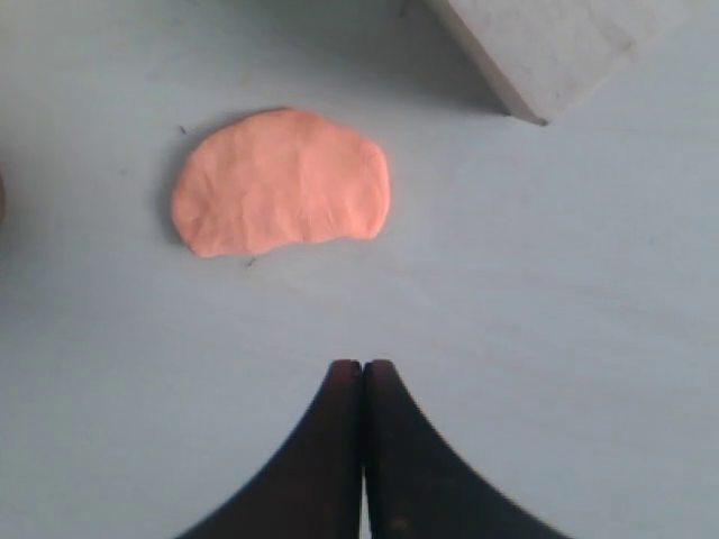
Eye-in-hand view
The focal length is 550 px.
The along-axis distance from the fingertips to the clay located at (x=285, y=176) works out to 3 inches.
The left/right gap between the gripper fingers and the clay located at (x=285, y=176) measures 1 inch left.
